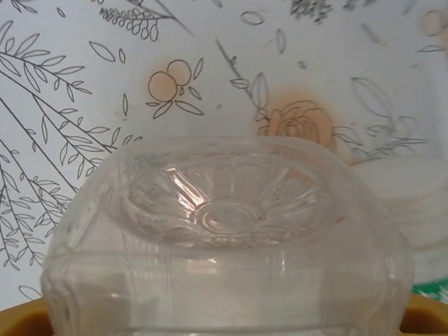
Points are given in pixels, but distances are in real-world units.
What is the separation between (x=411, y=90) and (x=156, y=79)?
0.09 meters

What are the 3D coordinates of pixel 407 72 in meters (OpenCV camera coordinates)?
(0.067, -0.035, 0.122)

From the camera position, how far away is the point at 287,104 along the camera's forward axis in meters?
0.12

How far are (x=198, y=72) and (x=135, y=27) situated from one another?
0.02m

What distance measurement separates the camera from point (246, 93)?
117 mm

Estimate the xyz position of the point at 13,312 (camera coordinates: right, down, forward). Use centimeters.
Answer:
(-4.5, 3.1, 7.0)

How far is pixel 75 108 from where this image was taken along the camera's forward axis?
0.11m

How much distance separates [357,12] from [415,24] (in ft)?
0.07

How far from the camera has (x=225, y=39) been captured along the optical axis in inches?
4.37

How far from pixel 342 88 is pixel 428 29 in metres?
0.04

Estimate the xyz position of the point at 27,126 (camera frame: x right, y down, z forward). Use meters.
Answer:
(-0.067, -0.014, 0.111)

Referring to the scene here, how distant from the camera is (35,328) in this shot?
69 millimetres

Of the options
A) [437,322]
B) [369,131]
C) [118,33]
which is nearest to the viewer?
[437,322]

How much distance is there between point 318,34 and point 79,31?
0.259ft

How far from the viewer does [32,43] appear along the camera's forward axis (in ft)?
0.34

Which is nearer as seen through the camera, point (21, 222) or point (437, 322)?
point (437, 322)

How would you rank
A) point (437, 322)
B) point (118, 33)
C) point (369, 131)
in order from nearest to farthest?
1. point (437, 322)
2. point (118, 33)
3. point (369, 131)

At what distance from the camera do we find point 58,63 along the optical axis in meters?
0.11

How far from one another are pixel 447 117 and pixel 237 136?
83 mm

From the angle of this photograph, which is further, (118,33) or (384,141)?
(384,141)

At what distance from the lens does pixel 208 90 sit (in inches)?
4.54

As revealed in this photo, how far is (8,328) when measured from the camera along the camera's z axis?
6.3 cm
